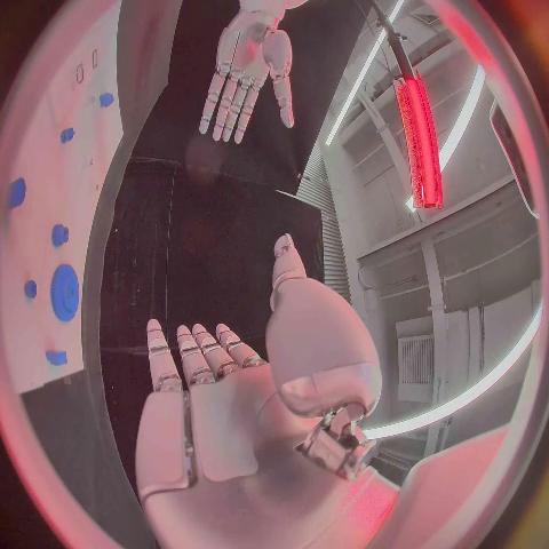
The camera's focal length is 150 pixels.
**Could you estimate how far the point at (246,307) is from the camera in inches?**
approximately 35.5 inches

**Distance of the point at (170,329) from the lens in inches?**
approximately 26.9 inches

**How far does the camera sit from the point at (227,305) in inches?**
approximately 33.2 inches

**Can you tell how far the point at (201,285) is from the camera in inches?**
approximately 30.9 inches

